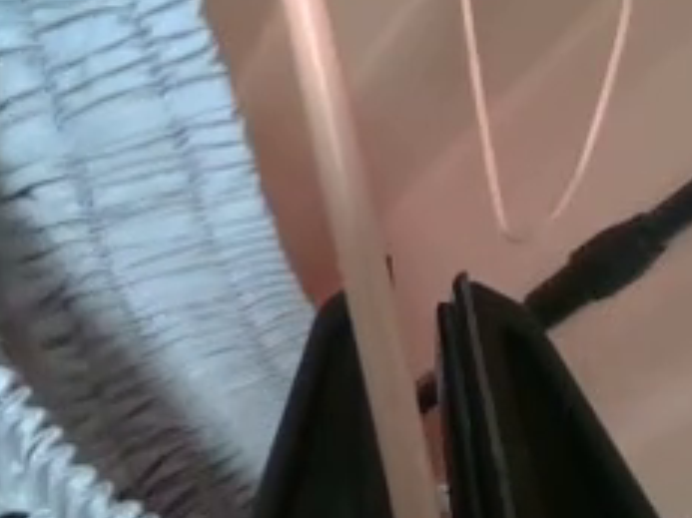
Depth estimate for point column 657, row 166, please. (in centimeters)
74.7cm.
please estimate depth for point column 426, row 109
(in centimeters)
80.4cm.
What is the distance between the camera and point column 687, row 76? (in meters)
0.690m.
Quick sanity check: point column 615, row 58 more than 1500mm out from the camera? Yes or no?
No.
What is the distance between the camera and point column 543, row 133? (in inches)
30.1in.
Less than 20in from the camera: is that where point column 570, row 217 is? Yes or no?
No.
